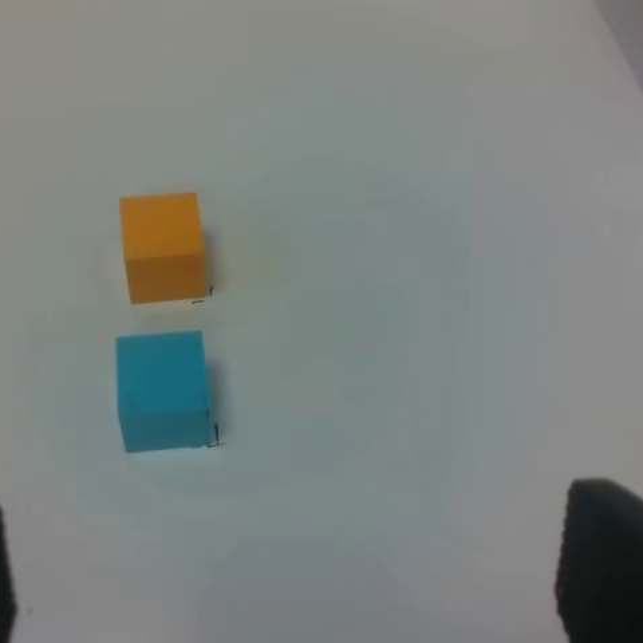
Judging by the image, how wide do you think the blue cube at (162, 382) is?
Around 3.9 centimetres, I'd say.
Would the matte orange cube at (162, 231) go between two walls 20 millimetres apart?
no
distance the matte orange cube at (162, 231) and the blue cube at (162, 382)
8.6 centimetres or so.
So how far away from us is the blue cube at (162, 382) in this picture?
Somewhere near 35.7 centimetres.
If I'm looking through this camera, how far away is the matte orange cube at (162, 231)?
Roughly 40.2 centimetres from the viewpoint.
